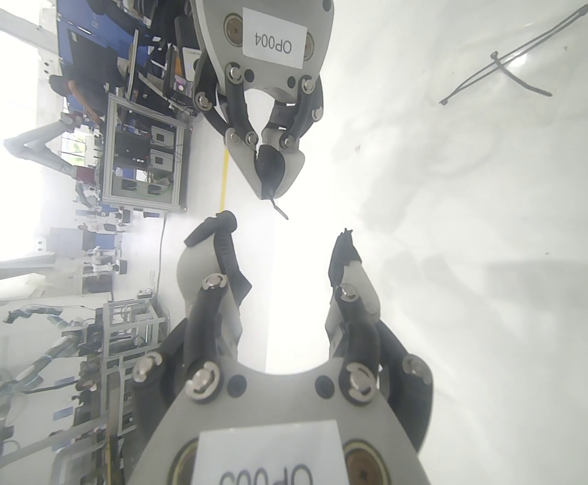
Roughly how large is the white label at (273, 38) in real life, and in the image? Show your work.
True size: about 3.4 cm
Edges: (243, 31), (304, 46)
Size in pixels = sqrt((304 - 243)^2 + (46 - 31)^2) = 63 px
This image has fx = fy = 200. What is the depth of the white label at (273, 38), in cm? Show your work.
Distance from the camera = focal length * true size / size in pixels = 200 * 3.4 / 63 = 10.8 cm
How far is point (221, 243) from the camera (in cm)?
10.9
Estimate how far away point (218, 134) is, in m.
2.256
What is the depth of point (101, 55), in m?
2.156
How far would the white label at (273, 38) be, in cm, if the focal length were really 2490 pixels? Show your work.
Distance from the camera = focal length * true size / size in pixels = 2490 * 3.4 / 63 = 134.4 cm
